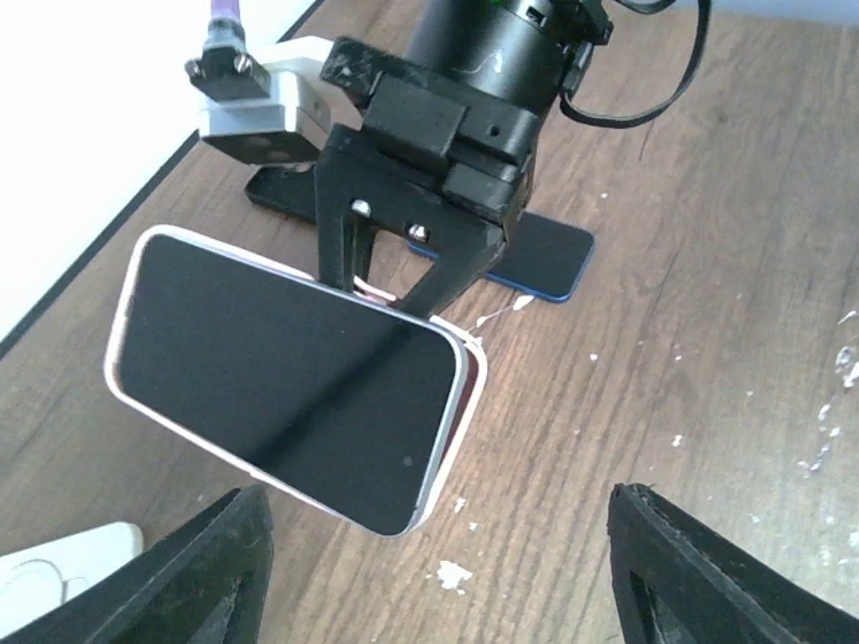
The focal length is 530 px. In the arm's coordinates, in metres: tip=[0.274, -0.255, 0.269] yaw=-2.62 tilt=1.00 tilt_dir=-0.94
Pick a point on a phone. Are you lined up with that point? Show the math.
Phone: at (338, 396)
Going straight down, the gripper lands at: (511, 610)
Error right in the image ≈ -0.043 m
Error up in the image ≈ 0.054 m
Image right, in the arm's axes = (cos(yaw), sin(yaw)) = (cos(-2.62), sin(-2.62)) = (-0.867, -0.498)
Image up, in the arm's axes = (-sin(yaw), cos(yaw)) = (0.498, -0.867)
Move = error right × image right + error up × image up = -0.043 × (-0.867, -0.498) + 0.054 × (0.498, -0.867) = (0.064, -0.025) m
Target = tip + move = (0.274, -0.255) + (0.064, -0.025) = (0.338, -0.280) m
Distance to move = √(0.064² + (-0.025)²) = 0.069 m
Lined up (within 0.02 m)? 0.069 ≥ 0.02, so no
